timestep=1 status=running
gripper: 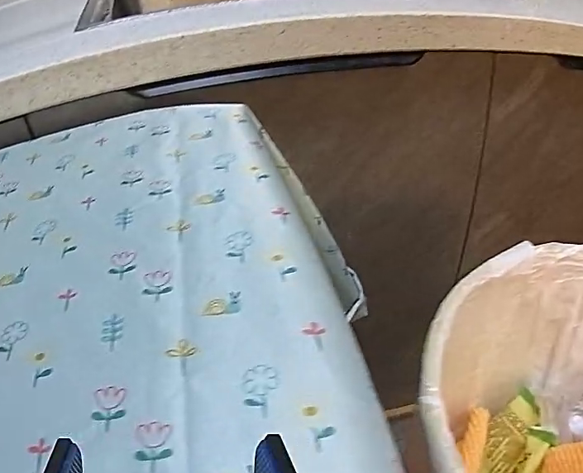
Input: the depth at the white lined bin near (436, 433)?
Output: 21.3 centimeters.
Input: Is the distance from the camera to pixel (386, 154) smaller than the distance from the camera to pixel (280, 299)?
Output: no
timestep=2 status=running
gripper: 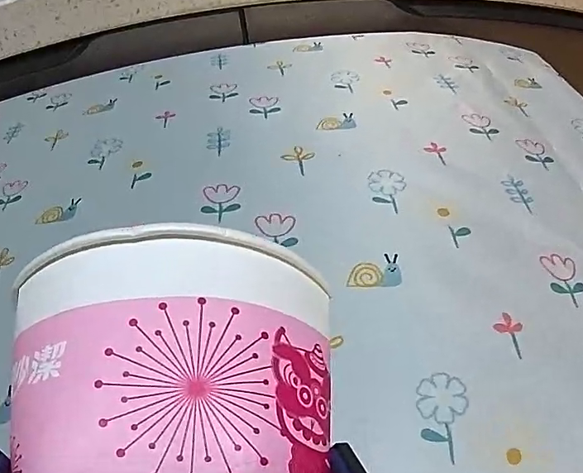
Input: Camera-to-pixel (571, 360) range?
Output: 14.4 centimeters from the camera.
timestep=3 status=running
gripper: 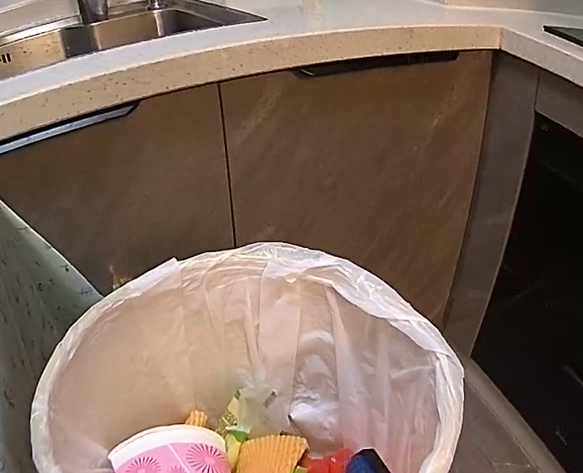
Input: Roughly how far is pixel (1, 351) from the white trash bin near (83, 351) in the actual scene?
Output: Just about 6.2 centimeters.
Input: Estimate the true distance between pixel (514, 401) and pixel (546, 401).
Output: Best guess: 10.3 centimeters.
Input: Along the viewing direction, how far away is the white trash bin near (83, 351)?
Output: Estimated at 30.8 centimeters.
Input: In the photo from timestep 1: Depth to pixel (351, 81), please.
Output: Maybe 51.4 centimeters.
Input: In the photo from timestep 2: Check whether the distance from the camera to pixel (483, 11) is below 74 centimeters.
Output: yes
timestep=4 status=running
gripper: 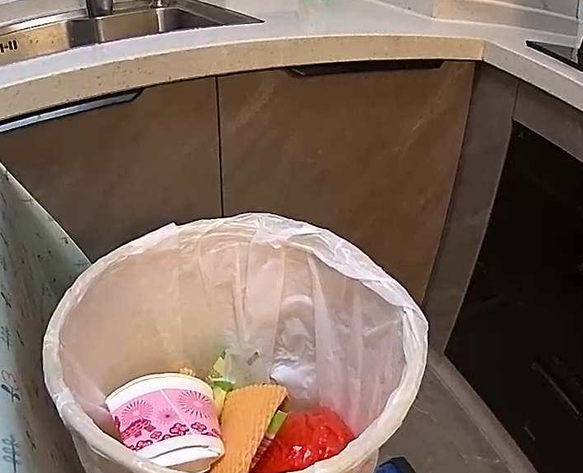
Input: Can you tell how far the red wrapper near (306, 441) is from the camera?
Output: The red wrapper near (306, 441) sits about 36.9 centimeters away.
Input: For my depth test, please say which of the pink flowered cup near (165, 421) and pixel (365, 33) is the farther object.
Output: Pixel (365, 33) is further away.
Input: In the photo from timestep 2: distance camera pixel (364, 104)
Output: Roughly 25.7 centimeters from the viewpoint.
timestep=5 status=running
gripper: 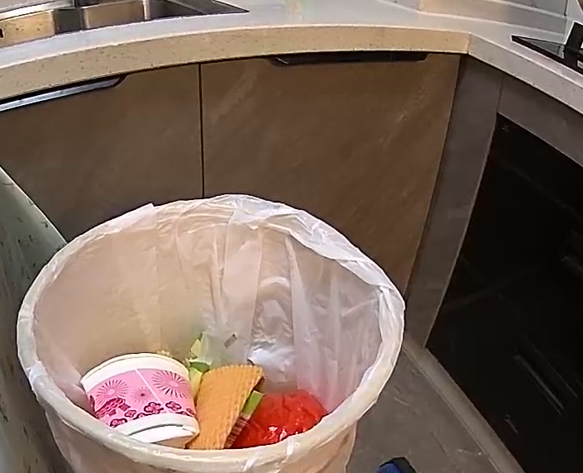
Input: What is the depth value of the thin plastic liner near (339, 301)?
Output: I'd estimate 39.8 centimeters.
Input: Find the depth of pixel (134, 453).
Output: Around 22.5 centimeters.
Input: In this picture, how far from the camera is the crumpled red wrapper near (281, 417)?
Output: 37.4 centimeters from the camera.
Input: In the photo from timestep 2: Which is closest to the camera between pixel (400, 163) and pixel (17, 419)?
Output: The nearer one is pixel (17, 419).
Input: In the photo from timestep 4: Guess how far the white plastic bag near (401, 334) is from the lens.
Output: About 34.0 centimeters from the camera.
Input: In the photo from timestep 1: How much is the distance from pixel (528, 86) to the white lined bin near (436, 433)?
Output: My estimate is 50.3 centimeters.
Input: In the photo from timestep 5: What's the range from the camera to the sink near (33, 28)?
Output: 89.6 centimeters.
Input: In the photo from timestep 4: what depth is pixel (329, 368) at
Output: It's roughly 43.6 centimeters from the lens.
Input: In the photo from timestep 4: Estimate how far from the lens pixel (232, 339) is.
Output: I'd estimate 46.9 centimeters.
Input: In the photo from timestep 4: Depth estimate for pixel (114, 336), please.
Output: Close to 38.5 centimeters.
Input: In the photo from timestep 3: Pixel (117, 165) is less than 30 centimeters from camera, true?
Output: no
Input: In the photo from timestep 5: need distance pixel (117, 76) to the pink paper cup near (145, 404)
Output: Roughly 41.7 centimeters in a straight line.
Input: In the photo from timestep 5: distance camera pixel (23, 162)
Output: It's 58.3 centimeters away.
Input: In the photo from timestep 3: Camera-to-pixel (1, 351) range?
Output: 30.3 centimeters from the camera.
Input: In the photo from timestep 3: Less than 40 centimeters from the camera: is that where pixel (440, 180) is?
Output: no
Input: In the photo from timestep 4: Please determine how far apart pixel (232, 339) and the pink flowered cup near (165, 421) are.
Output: Best guess: 13.0 centimeters.
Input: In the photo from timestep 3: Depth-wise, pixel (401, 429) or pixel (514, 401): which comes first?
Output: Pixel (401, 429) is closest.
